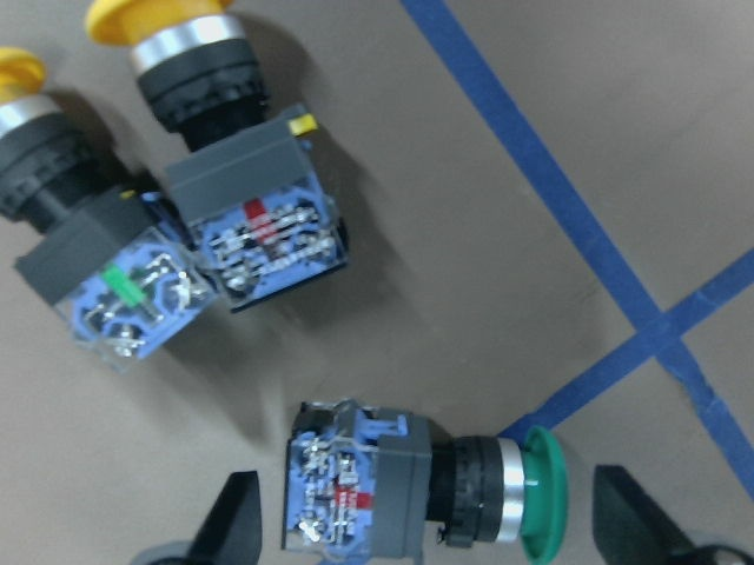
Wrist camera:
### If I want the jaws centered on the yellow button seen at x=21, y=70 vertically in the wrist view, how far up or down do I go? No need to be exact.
Up: 113 millimeters

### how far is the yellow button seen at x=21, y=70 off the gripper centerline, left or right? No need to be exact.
Left: 101 millimeters

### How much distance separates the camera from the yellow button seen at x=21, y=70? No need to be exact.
Around 134 millimeters

